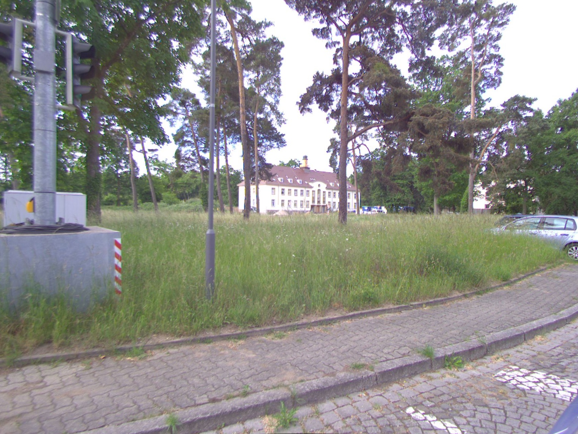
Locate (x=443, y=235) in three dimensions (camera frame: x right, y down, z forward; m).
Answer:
(2.91, 0.35, 6.63)

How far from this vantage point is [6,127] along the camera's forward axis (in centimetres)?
1357

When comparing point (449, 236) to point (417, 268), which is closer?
point (417, 268)

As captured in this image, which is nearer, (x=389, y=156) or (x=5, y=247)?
(x=5, y=247)

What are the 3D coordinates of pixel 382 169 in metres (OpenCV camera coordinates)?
(4.59, -2.25, 17.47)

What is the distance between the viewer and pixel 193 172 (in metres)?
59.3

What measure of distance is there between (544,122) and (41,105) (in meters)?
63.5

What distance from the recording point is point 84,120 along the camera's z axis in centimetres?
1471

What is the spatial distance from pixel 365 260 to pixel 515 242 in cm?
526

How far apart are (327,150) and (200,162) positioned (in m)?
24.5

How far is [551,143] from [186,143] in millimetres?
73008

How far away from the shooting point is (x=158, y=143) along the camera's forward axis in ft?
61.9

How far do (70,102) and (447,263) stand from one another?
652 centimetres

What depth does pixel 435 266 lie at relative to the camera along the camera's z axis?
21.2ft

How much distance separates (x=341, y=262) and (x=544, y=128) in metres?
60.7

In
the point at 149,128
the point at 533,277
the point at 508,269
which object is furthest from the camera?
the point at 149,128

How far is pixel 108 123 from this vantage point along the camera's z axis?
16.6 metres

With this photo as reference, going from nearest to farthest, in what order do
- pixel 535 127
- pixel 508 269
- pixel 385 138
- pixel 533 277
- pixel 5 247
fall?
pixel 5 247, pixel 508 269, pixel 533 277, pixel 385 138, pixel 535 127

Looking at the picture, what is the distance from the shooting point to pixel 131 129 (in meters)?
16.8

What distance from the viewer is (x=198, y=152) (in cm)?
5495

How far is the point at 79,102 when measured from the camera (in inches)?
185

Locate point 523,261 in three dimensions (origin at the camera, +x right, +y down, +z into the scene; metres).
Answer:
(5.45, 1.00, 8.10)

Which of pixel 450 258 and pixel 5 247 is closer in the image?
pixel 5 247
